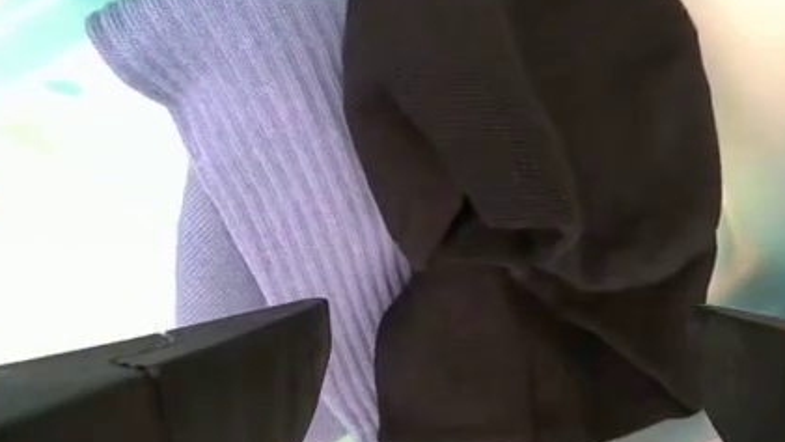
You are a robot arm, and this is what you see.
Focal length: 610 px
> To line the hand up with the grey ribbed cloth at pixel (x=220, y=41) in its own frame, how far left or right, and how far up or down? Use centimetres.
Left by 6.4 centimetres / up by 4.7 centimetres.
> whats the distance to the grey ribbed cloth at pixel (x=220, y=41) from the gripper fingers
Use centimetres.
9.3 centimetres.
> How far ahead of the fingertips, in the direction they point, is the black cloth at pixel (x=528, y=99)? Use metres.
0.039 metres.
